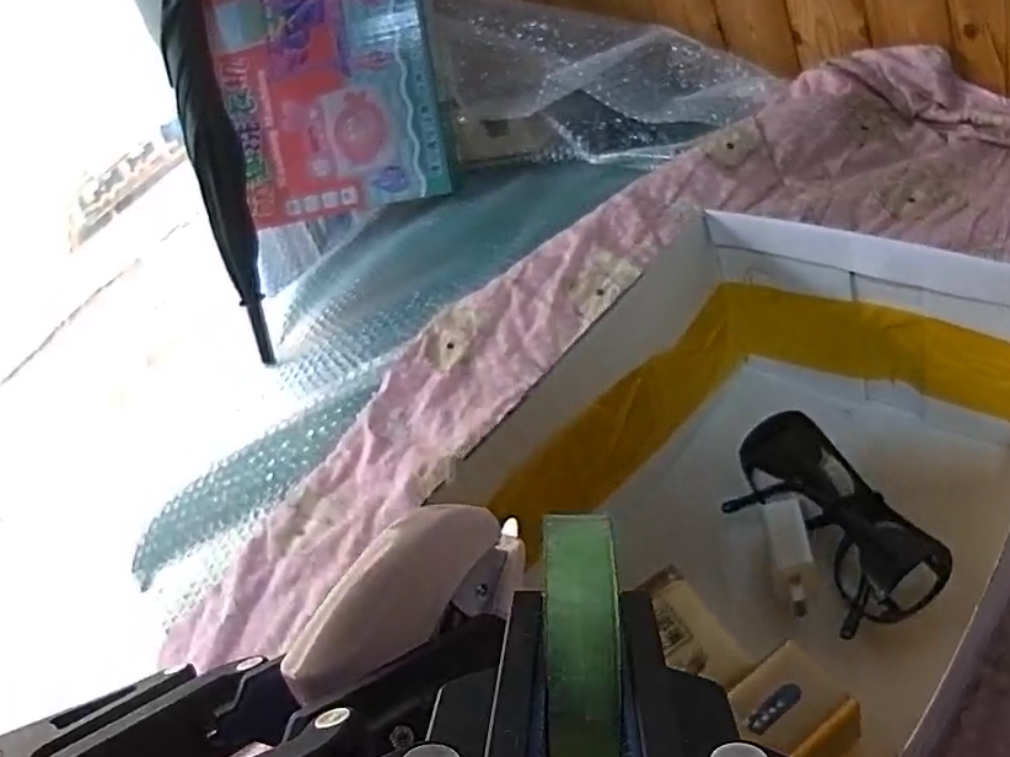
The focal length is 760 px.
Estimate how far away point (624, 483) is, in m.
0.430
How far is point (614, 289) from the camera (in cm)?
57.5
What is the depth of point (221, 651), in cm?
48.0
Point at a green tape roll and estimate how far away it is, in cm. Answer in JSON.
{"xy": [576, 543], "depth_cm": 11.3}
